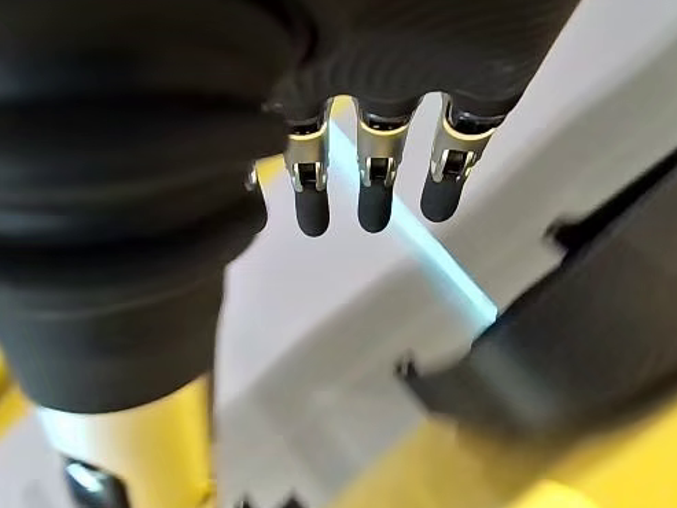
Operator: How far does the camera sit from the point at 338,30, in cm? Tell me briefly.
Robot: About 7.0 centimetres from the camera.
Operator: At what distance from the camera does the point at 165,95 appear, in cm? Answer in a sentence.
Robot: I'd say 5.4 centimetres.
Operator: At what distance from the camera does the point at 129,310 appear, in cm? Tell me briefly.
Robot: 6.6 centimetres.
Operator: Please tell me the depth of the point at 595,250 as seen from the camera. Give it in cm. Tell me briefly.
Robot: About 12.2 centimetres from the camera.
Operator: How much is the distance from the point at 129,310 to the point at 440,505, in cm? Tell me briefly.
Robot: Just about 16.2 centimetres.
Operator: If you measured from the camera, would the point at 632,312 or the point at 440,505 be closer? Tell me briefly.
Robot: The point at 632,312, it seems.
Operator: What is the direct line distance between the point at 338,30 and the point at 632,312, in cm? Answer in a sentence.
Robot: It comes to 10.7 centimetres.
